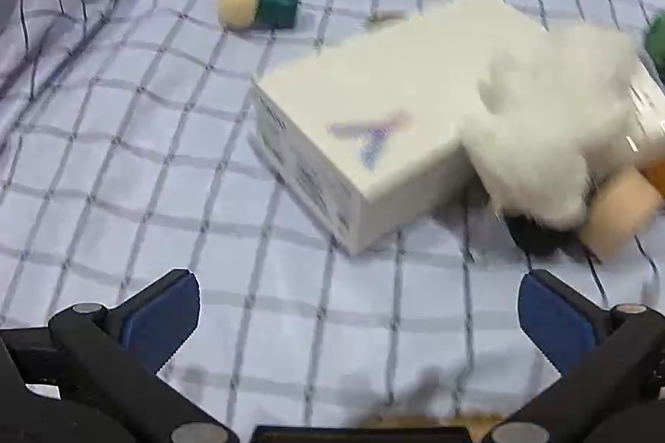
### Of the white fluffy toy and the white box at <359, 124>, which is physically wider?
The white box

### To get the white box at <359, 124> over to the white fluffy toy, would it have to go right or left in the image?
Right

